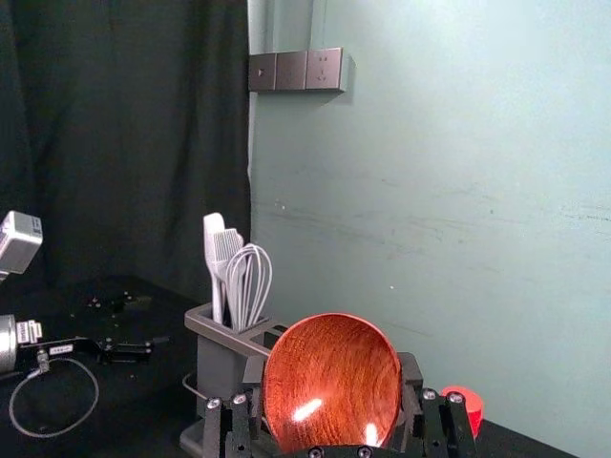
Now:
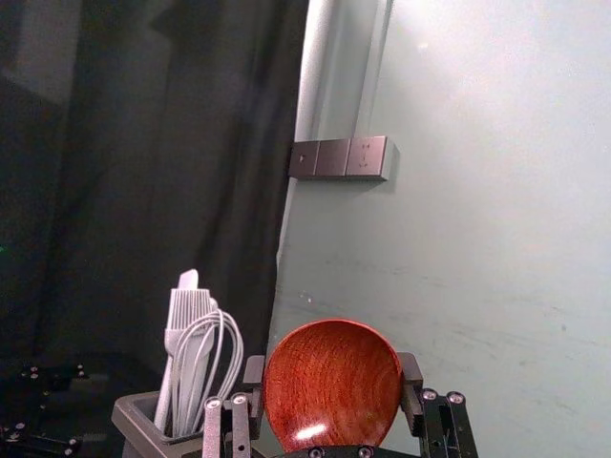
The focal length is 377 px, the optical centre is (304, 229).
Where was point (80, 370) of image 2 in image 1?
[128, 295]
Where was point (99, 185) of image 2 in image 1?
[67, 124]
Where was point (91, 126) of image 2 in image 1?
[43, 62]
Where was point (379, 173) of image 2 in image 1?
[337, 86]
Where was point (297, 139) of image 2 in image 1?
[252, 52]
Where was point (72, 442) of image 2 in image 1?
[147, 344]
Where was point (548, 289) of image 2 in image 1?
[481, 182]
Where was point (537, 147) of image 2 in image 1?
[477, 57]
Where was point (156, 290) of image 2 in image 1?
[143, 216]
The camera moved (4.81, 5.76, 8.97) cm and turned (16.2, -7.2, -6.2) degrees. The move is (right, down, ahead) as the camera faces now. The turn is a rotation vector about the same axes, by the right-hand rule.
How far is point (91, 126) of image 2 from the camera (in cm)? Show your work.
Same point in image 1: (43, 62)
Lens distortion: small
With the camera's turn undone = (43, 62) rotated by (-16.2, 7.2, 6.2) degrees = (136, 165)
Parallax in x = 136 - 91 = 45 px
Pixels from centre = 136 - 304 = -168 px
Depth = (focal length * move right - pixels from centre * move ahead) / parallax = (377 * 4.81 - (-168) * 8.97) / 45 = (1813.37 - (-1506.96)) / 45 = 3320.33 / 45 = 73.8 cm
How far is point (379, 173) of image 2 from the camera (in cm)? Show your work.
Same point in image 1: (337, 86)
Lens distortion: small
With the camera's turn undone = (337, 86) rotated by (-16.2, 7.2, 6.2) degrees = (391, 204)
Parallax in y = 204 - 173 = 31 px
Pixels from centre = 204 - 229 = -25 px
Depth = (focal length * move down - pixels from centre * move ahead) / parallax = (377 * 5.76 - (-25) * 8.97) / 31 = (2171.52 - (-224.25)) / 31 = 2395.77 / 31 = 77.3 cm
